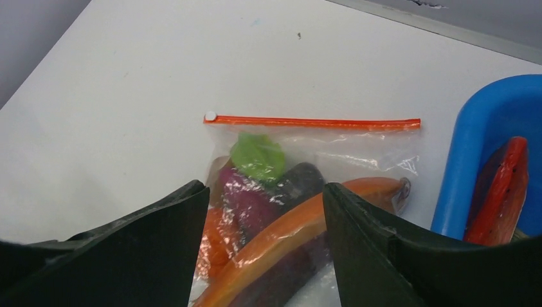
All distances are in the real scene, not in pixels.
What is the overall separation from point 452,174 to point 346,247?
0.121 meters

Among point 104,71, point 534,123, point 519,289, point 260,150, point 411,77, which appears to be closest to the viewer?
point 519,289

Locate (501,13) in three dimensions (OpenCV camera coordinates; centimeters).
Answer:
(26.6, -16.2, 31.7)

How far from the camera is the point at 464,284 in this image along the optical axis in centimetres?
4.9

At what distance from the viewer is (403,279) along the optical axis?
0.064 meters

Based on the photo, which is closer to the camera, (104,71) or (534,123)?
(534,123)

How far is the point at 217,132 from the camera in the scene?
1.321ft

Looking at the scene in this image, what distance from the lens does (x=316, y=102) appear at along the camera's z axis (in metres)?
0.369

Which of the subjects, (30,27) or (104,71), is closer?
(104,71)

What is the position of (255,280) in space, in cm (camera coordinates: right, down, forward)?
(-1.4, 11.6, 25.3)

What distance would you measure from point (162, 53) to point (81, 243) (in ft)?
1.639

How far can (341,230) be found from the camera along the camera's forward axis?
0.377ft

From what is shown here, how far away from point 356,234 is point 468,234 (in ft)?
0.610

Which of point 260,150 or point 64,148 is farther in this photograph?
point 64,148

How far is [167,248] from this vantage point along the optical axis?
0.092 meters

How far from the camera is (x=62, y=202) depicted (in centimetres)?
45.6

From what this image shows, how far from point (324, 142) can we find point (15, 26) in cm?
72.2

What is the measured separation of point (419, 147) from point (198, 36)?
0.391 meters

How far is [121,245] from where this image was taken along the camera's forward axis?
0.217ft

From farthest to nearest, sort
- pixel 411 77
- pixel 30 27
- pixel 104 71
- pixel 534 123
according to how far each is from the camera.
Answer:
pixel 30 27 > pixel 104 71 > pixel 411 77 > pixel 534 123

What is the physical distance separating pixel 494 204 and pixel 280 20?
36.5 centimetres

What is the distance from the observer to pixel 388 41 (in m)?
0.364

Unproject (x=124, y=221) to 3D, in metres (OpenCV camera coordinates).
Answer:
(-0.047, 0.022, 0.088)
